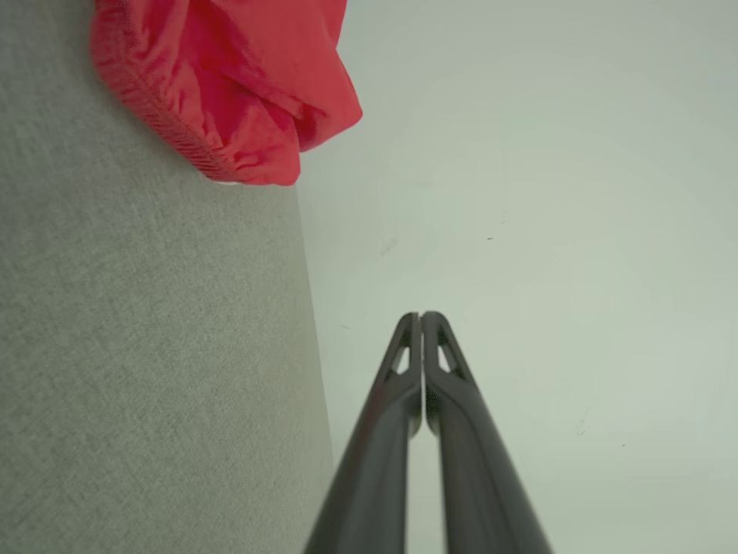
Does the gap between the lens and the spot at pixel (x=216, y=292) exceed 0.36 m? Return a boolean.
false
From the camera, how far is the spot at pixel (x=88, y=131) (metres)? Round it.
0.14 m
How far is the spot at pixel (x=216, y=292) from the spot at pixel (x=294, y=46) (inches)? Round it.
5 in
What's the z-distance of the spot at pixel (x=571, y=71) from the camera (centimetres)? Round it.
44 cm
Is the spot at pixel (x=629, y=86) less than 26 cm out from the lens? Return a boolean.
false
